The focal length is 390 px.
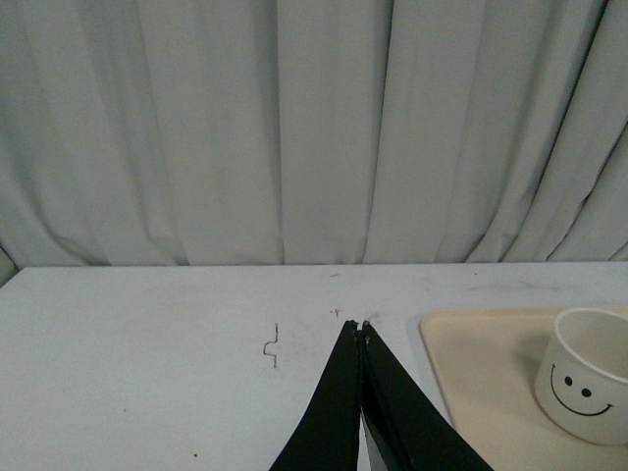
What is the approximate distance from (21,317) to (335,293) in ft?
1.345

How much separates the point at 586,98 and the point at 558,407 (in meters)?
0.350

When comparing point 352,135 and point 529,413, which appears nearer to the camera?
point 529,413

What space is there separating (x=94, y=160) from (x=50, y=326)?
21.4 cm

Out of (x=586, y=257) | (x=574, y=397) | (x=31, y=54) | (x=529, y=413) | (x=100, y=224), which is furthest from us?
(x=586, y=257)

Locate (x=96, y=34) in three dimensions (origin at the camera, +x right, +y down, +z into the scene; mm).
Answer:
(-224, -213, 400)

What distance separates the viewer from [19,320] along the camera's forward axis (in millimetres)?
494

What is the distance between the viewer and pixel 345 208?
529 mm

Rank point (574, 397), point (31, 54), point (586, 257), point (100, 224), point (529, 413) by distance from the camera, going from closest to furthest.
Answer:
point (574, 397) < point (529, 413) < point (31, 54) < point (100, 224) < point (586, 257)

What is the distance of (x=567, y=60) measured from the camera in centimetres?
43.3

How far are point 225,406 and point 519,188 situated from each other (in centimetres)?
45.7

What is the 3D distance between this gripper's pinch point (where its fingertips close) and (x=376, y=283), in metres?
0.475

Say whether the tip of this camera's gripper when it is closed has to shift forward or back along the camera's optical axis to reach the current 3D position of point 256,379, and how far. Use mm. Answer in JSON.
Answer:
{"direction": "forward", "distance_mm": 310}

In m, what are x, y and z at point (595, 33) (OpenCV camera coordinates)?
(0.312, -0.230, 0.431)

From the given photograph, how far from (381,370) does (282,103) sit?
1.331 feet

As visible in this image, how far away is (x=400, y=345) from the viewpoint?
0.457 metres

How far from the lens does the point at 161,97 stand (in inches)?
17.00

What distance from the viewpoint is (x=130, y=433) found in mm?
354

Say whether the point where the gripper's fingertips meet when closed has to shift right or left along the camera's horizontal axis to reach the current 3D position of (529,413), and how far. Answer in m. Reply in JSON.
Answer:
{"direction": "right", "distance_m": 0.199}

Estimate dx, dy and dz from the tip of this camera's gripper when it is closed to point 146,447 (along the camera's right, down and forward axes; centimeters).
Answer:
(-15.6, 16.1, 24.0)

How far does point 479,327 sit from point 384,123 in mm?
275

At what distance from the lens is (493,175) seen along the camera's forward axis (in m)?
0.524

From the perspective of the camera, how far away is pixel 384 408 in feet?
0.232

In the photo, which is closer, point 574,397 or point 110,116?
point 574,397

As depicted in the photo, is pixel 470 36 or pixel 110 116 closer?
pixel 470 36

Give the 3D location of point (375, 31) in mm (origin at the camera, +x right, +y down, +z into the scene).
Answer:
(65, -220, 408)

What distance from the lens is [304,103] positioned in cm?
43.9
